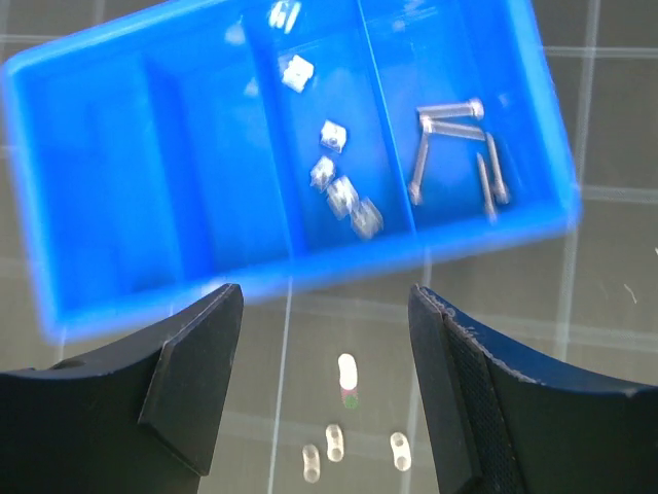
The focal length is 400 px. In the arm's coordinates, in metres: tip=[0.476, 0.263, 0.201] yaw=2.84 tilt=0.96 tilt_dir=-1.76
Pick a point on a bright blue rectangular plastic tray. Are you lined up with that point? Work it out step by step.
Bright blue rectangular plastic tray: at (168, 151)
Going straight down, the gripper lands at: (362, 286)
Error right in the picture ≈ -0.143 m
Error up in the picture ≈ 0.100 m
Picture right, in the arm's axes = (cos(yaw), sin(yaw)) = (cos(2.84), sin(2.84)) = (-0.955, 0.297)
Picture up, in the arm's axes = (-sin(yaw), cos(yaw)) = (-0.297, -0.955)
Move = error right × picture right + error up × picture up = -0.143 × (-0.955, 0.297) + 0.100 × (-0.297, -0.955) = (0.107, -0.138) m
Goal = tip + move = (0.476, 0.263) + (0.107, -0.138) = (0.583, 0.125) m
Distance to move = √(0.107² + (-0.138)²) = 0.175 m
Lined up (within 0.02 m)? 0.175 ≥ 0.02, so no
